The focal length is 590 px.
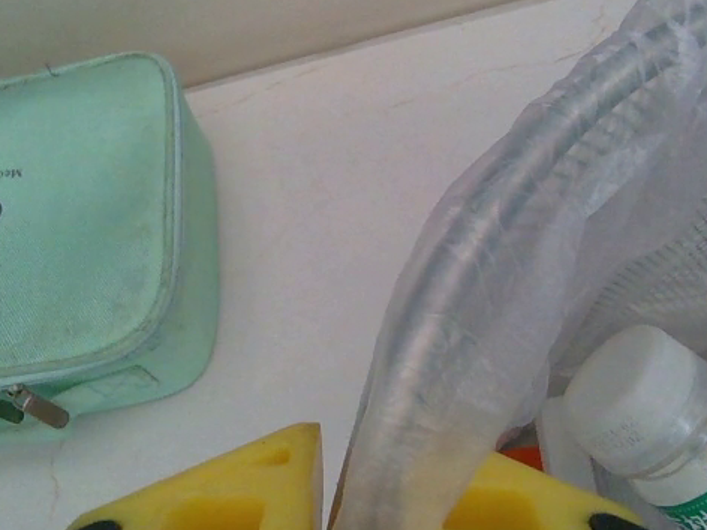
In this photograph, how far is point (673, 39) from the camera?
102mm

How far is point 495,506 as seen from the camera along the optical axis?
0.072 m

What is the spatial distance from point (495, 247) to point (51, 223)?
322 mm

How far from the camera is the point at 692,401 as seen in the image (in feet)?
0.512

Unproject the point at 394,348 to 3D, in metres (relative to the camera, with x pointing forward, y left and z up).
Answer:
(0.077, -0.005, -0.011)

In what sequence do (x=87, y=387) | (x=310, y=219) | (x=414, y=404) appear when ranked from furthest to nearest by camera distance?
(x=310, y=219)
(x=87, y=387)
(x=414, y=404)

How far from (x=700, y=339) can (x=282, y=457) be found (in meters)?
0.173

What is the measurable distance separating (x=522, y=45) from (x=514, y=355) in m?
0.453

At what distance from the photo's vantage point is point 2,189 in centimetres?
35.5

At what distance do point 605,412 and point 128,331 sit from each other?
23.0 cm

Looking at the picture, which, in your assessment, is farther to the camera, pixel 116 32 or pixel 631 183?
pixel 116 32

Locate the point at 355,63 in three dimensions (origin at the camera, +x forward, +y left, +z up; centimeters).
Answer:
(48.7, -0.2, 16.9)

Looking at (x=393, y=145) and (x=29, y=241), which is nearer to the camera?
(x=29, y=241)

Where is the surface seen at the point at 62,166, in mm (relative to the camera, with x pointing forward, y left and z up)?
(357, 180, 61)

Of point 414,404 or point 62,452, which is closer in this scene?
point 414,404

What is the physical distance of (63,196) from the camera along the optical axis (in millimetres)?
347

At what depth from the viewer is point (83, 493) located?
355mm

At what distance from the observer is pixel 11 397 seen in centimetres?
30.3

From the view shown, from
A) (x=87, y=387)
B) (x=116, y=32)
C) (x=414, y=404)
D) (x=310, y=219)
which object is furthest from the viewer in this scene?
(x=116, y=32)

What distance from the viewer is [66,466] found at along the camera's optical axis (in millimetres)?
363

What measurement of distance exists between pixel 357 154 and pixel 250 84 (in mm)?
122

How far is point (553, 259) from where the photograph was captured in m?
0.089

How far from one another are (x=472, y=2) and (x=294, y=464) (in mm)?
525
